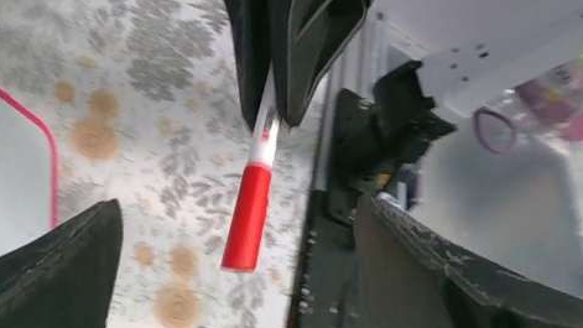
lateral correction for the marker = Right 0.5 cm
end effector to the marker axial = 2.6 cm
